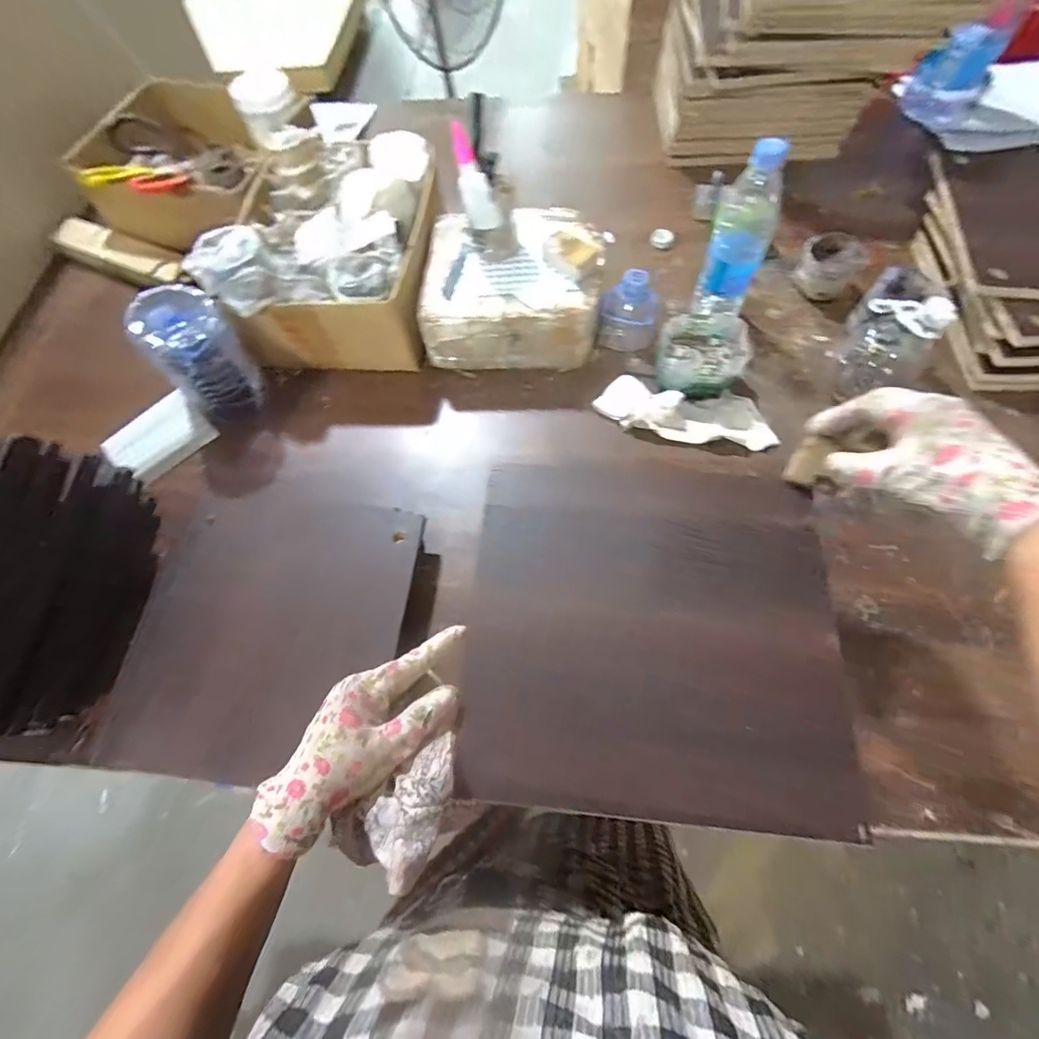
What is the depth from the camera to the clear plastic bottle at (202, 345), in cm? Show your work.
Edge pixels: (145, 290), (252, 409)
True size across the view: about 20.5 cm
Size in the image = sqrt((252 - 145)^2 + (409 - 290)^2) = 160 px
Focal length: about 470 px
Distance = focal length * true size / size in the image = 470 * 20.5 / 160 = 60.2 cm
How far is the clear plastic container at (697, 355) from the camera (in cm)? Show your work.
Edge pixels: (655, 356), (751, 356)
True size across the view: about 12.4 cm
Size in the image = 751 - 655 = 96 px
Distance = focal length * true size / size in the image = 470 * 12.4 / 96 = 60.7 cm
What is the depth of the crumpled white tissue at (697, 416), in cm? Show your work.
Edge pixels: (592, 403), (775, 434)
True size across the view: about 23.8 cm
Size in the image = sqrt((775 - 592)^2 + (434 - 403)^2) = 186 px
Distance = focal length * true size / size in the image = 470 * 23.8 / 186 = 60.1 cm
